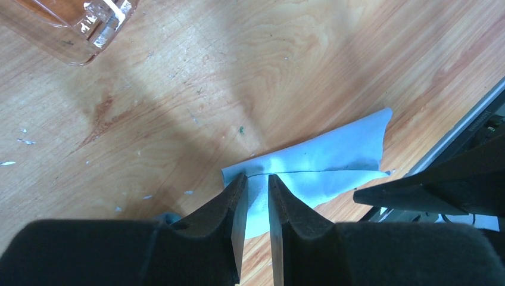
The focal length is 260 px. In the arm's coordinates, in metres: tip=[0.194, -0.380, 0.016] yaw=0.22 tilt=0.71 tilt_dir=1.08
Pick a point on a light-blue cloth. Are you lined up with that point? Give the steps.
Light-blue cloth: at (330, 164)
Going straight down, the gripper lands at: (251, 174)
Gap right in the image ~ 0.062 m
Gap up in the image ~ -0.006 m, ignoring height (the point only appears above the landing spot because of the viewpoint)
Image right, in the arm's axes = (cos(yaw), sin(yaw)) = (cos(0.22), sin(0.22)) = (0.976, 0.218)
Image up, in the arm's axes = (-sin(yaw), cos(yaw)) = (-0.218, 0.976)
Move = gap right * image right + gap up * image up = 0.062 * (0.976, 0.218) + (-0.006) * (-0.218, 0.976) = (0.062, 0.008) m
Goal = tip + move = (0.194, -0.380) + (0.062, 0.008) = (0.256, -0.372) m
Distance to move = sqrt(0.062**2 + 0.008**2) = 0.063 m
Lined up (within 0.02 m)? 0.063 >= 0.02, so no
